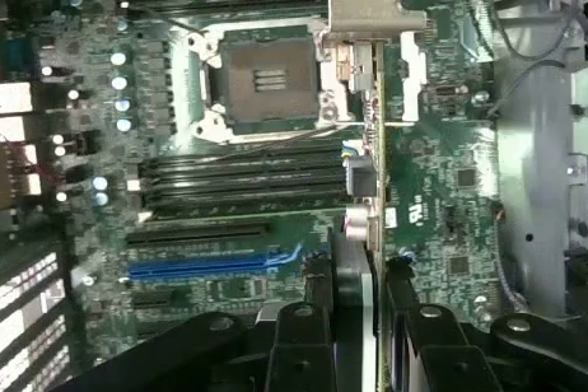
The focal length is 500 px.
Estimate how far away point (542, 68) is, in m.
0.33
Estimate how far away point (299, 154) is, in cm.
31.8
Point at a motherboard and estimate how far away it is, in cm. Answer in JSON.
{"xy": [222, 119], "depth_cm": 31.2}
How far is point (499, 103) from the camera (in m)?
0.31
